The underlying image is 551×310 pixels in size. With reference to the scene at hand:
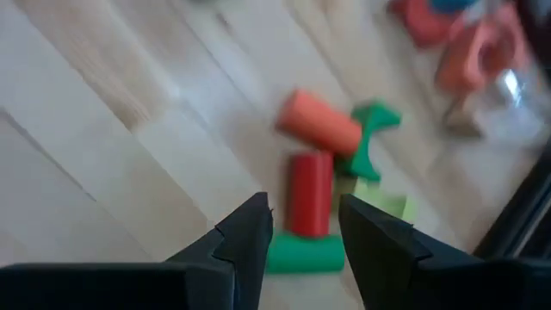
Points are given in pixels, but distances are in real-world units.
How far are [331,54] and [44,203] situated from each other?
0.232 metres

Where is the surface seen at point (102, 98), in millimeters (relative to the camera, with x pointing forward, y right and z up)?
(179, -114, 37)

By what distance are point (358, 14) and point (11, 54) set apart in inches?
10.07

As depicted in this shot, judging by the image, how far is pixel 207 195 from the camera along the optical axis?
200 mm

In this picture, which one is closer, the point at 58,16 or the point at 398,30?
the point at 58,16

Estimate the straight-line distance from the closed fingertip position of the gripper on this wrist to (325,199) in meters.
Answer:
0.099

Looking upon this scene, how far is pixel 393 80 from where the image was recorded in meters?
0.265

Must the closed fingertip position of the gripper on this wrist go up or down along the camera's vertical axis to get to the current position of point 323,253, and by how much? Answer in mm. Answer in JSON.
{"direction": "down", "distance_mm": 51}

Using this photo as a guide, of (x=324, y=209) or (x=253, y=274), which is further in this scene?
(x=324, y=209)

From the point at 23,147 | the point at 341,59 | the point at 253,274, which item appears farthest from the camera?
the point at 341,59

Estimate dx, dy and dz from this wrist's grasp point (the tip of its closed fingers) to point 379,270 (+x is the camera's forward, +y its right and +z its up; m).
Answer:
(-0.039, 0.015, -0.010)

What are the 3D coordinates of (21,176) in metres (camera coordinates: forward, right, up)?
(0.163, -0.152, -0.012)

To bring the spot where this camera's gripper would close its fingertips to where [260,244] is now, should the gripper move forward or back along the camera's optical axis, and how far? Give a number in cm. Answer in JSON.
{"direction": "back", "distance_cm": 2.3}

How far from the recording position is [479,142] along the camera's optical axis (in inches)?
11.88

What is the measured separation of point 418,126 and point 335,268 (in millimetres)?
163

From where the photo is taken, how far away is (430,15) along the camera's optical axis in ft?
0.832

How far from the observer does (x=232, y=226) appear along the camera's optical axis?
0.252 feet

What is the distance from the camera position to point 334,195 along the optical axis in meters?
0.213

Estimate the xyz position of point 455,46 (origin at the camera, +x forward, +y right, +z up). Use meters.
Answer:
(0.268, 0.169, 0.106)

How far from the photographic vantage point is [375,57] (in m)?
0.258

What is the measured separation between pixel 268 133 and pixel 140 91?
0.307 feet

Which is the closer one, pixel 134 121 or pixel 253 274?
pixel 253 274

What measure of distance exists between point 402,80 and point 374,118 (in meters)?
0.078

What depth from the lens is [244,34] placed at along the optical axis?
214 mm

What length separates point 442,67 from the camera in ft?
0.906

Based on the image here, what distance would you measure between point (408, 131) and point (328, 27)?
0.123m

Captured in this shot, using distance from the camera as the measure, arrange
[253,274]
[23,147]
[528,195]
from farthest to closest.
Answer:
[528,195] > [23,147] > [253,274]
